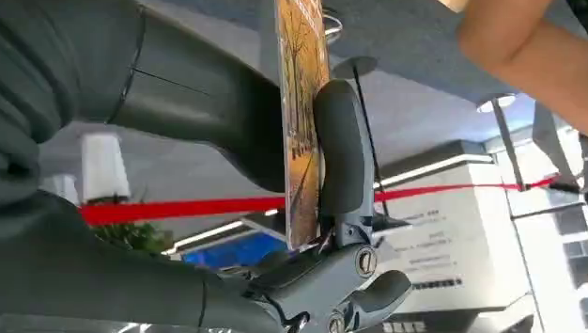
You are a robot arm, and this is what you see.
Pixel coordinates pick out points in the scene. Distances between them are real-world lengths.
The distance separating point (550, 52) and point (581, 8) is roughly 5.1 ft.
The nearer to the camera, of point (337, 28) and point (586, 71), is point (586, 71).
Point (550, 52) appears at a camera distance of 1.9 ft.
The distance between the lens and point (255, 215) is 4.2 ft.
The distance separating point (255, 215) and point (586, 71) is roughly 3.1 ft.
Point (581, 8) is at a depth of 5.7 ft.
